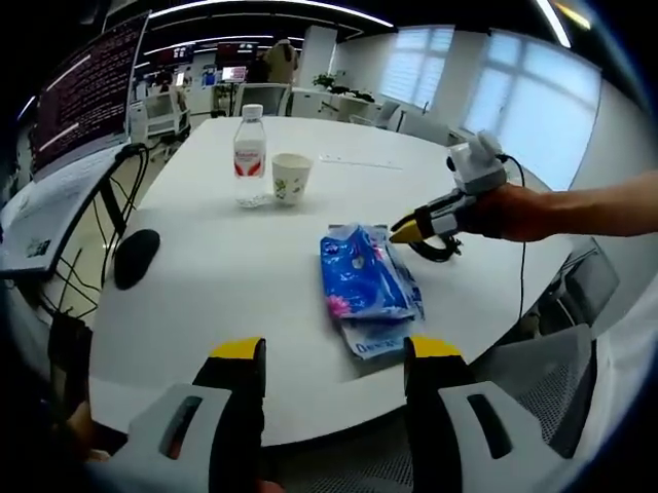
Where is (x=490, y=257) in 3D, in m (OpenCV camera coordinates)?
(0.358, 0.029, 0.408)

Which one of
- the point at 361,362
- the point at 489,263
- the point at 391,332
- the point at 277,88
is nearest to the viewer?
the point at 361,362

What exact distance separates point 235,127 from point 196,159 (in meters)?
0.347

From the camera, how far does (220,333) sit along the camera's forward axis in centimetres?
19.5

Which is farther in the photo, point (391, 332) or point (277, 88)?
point (277, 88)

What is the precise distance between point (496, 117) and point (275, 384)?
3141mm

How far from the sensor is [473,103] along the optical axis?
2.016 metres

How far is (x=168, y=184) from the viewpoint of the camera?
0.363 metres

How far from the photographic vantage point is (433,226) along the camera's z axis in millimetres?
256

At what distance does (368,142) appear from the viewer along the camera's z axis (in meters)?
0.831

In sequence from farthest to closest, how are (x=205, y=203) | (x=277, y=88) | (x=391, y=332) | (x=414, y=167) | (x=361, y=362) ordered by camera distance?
(x=277, y=88) → (x=414, y=167) → (x=205, y=203) → (x=391, y=332) → (x=361, y=362)

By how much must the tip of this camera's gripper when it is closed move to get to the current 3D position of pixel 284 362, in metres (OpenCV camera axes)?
(-0.049, 0.067, 0.067)

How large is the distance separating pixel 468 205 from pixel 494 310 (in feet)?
0.683

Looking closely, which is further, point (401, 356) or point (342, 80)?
point (342, 80)

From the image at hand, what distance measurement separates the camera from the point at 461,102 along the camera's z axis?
218.8cm

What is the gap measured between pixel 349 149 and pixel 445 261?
1.680ft

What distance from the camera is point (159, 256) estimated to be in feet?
0.781

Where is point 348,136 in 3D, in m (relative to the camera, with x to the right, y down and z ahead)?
(0.052, -0.457, 0.833)

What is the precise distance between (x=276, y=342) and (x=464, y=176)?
0.941 ft

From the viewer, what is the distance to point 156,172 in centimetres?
170.0

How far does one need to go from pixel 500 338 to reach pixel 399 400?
21.2 cm

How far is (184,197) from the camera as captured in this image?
34.1 centimetres

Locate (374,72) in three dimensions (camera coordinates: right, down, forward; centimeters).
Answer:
(86.2, -380.1, 362.5)

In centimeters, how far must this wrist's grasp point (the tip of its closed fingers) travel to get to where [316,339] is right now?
10.8

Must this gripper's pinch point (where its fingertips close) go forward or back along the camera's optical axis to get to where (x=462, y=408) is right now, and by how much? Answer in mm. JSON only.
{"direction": "back", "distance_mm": 77}

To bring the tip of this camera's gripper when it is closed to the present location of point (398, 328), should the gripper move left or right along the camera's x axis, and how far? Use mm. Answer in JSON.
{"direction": "right", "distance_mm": 76}
